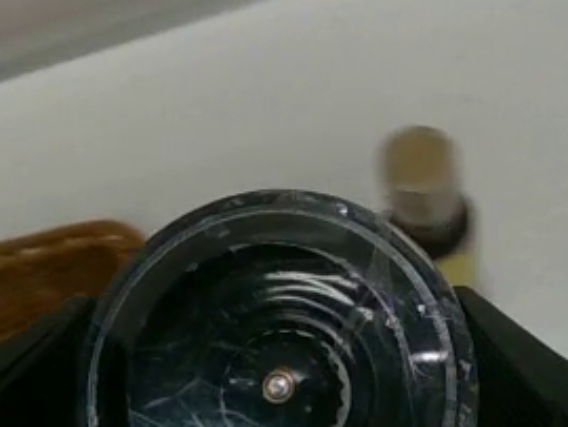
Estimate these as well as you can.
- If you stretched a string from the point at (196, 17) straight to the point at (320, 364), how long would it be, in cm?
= 46.3
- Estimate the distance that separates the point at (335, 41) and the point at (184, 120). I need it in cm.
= 10.7
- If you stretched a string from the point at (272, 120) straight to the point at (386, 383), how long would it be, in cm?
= 38.6
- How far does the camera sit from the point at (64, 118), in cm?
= 54.0
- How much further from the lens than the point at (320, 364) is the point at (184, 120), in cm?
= 38.8
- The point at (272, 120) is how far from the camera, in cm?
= 50.1
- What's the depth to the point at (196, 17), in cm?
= 56.0
